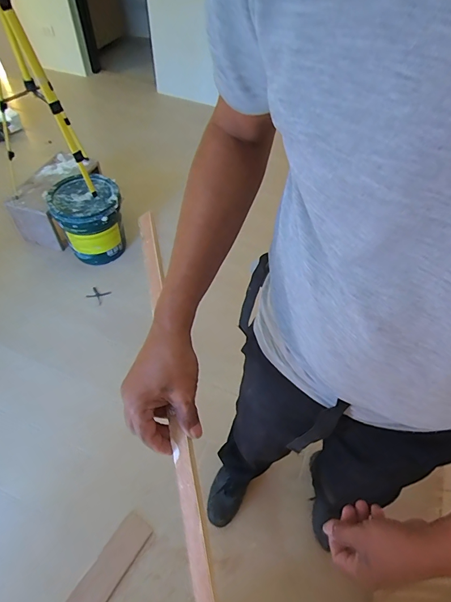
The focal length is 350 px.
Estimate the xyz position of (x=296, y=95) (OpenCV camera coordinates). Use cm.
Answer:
(4.1, -11.9, 20.4)

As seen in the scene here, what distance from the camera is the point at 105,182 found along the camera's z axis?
5.037 feet

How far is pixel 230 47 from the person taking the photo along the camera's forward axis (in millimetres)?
258

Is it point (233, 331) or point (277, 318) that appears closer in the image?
point (277, 318)

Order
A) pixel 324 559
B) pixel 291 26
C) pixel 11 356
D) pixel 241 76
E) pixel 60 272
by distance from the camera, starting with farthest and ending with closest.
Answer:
pixel 60 272, pixel 11 356, pixel 324 559, pixel 241 76, pixel 291 26

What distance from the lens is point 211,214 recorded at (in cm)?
38.2

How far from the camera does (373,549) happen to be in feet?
1.277

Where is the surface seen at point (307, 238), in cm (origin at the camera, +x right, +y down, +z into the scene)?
(6.7, -5.1, 28.8)

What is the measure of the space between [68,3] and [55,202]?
3.908 feet

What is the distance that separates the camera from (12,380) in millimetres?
1310

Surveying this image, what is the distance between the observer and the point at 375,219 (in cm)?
20.6

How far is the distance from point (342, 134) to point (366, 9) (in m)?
0.053

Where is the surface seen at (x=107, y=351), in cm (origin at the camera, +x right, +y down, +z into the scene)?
(-49.5, 21.0, 147.9)

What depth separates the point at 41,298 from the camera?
153.3cm

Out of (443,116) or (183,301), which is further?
(183,301)

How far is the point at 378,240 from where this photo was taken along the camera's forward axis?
0.702 feet

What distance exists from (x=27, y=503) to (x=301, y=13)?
1.422m

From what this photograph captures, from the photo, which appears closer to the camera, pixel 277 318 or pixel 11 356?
pixel 277 318

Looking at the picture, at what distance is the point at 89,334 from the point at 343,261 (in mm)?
1404

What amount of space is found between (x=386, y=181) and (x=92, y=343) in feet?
4.764

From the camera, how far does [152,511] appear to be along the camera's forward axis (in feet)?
3.578

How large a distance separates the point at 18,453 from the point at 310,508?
38.84 inches

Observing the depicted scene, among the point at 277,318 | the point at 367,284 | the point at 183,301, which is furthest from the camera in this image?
the point at 277,318
